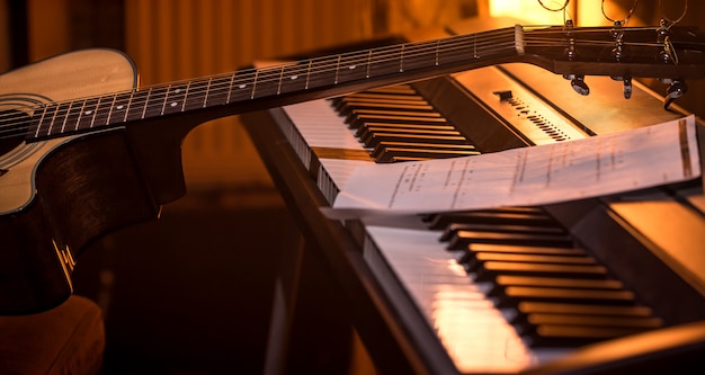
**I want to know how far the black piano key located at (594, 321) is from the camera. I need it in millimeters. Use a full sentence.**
Measured from the camera, the black piano key located at (594, 321) is 968 mm away.

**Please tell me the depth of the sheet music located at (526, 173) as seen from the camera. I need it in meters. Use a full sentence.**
In camera coordinates, the sheet music located at (526, 173) has a depth of 1.109 m.

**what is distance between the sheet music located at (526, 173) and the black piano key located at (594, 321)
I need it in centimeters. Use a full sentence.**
Measured in 3D, the distance from the sheet music located at (526, 173) to the black piano key located at (594, 321) is 17.5 cm.

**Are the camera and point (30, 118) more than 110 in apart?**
no

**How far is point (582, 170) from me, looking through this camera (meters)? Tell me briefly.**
The depth of point (582, 170) is 1.085 m.

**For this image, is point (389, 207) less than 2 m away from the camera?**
yes

